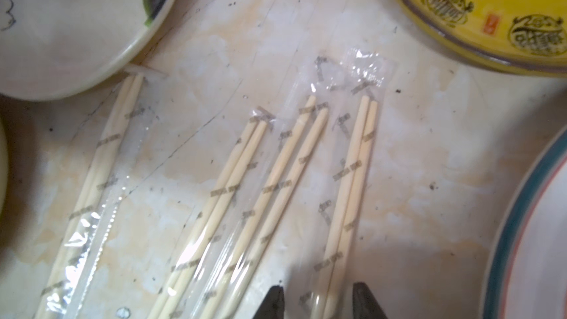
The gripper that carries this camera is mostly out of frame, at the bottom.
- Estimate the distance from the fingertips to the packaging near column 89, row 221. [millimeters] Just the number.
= 129
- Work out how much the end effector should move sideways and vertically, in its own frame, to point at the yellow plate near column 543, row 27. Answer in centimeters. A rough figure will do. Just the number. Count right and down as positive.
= +10, -10
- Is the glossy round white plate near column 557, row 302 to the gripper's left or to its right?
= right
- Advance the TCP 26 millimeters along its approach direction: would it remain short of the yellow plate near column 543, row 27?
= Yes
